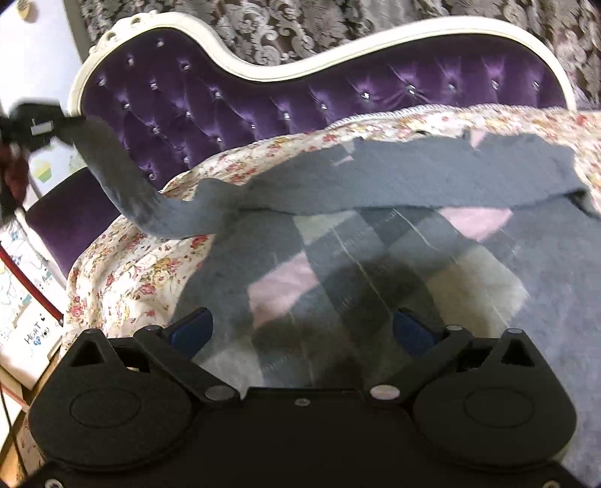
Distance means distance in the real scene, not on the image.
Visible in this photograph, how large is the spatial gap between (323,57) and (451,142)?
36.9 cm

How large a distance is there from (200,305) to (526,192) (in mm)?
302

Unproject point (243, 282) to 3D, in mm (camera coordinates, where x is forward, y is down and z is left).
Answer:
(227, 29, 50)

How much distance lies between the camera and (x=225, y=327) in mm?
190

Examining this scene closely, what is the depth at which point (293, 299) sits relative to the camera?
191mm

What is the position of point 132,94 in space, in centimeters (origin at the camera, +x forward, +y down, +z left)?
(54.7, -39.4, 44.4)

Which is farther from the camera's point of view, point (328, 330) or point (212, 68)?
point (212, 68)

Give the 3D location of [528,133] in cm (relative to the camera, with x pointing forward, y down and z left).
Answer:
(28.3, -16.4, -32.4)

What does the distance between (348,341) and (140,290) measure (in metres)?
0.243

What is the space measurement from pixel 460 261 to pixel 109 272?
0.454 m

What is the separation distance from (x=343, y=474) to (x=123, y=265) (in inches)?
16.48

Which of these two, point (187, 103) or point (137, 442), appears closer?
point (137, 442)

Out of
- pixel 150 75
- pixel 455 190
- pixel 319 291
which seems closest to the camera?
pixel 319 291

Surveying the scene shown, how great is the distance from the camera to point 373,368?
13.1cm

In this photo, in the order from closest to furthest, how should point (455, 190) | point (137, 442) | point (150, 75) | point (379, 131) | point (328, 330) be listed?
point (137, 442) → point (328, 330) → point (455, 190) → point (379, 131) → point (150, 75)

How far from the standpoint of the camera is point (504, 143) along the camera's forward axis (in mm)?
263

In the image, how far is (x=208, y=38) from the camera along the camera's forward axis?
52.7cm

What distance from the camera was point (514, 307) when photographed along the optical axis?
0.121m

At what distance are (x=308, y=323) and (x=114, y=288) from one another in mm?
309

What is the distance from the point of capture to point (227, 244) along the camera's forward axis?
0.281 m

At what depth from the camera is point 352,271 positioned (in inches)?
7.57

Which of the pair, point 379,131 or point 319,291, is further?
point 379,131

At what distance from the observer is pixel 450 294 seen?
0.146m
